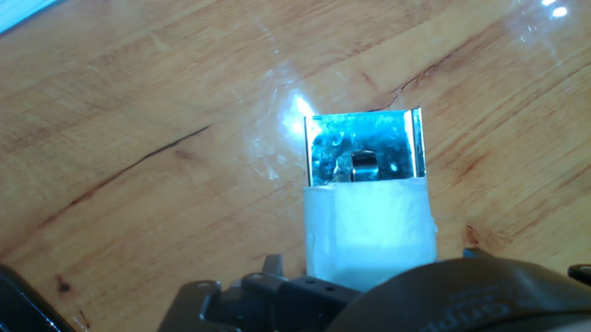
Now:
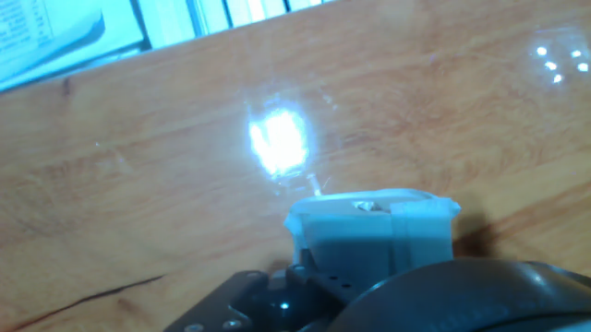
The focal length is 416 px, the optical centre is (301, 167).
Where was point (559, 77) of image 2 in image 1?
out of view
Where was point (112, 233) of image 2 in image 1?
[161, 100]
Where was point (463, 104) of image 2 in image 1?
out of view
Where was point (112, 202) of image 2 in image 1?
[157, 75]
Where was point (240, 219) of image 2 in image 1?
[262, 71]
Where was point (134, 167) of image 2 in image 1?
[170, 44]
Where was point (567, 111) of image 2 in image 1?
out of view
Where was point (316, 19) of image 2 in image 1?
out of view
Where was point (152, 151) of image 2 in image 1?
[182, 29]
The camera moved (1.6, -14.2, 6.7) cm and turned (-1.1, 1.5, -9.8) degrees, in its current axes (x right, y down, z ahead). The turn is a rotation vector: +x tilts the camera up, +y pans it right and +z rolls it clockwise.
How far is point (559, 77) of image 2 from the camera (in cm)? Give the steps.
Match in image 1: out of view, so can't triangulate
Depth by eye ~ 32.2 cm
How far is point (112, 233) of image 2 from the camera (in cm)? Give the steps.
Match in image 1: (161, 100)
Lens distortion: small
Corrected for the turn = (161, 100) rotated by (1.1, -1.5, 9.8) degrees = (163, 67)
Disparity in y = 67 - 233 = -166 px
Pixels from centre = 67 - 167 = -100 px
Depth = (focal length * move down - pixels from centre * move ahead) / disparity = (416 * (-14.2) - (-100) * 6.7) / (-166) = (-5907.2 - (-670)) / (-166) = -5237.2 / (-166) = 31.5 cm
